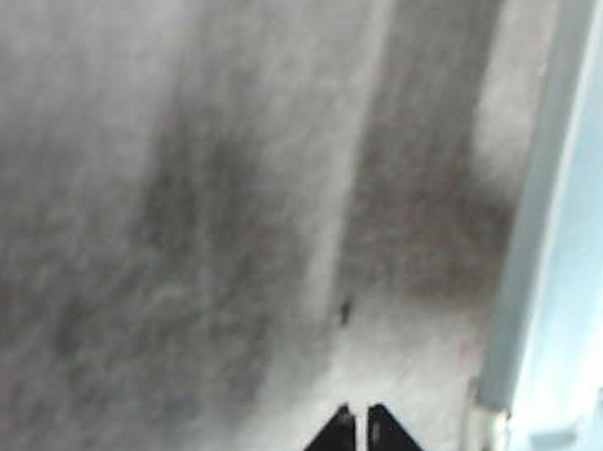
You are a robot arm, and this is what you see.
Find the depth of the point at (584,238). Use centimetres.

11.5

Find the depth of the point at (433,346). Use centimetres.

16.3

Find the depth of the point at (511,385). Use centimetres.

10.9

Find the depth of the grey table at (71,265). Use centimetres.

10.5

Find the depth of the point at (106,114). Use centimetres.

10.5

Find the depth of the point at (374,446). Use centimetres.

10.2

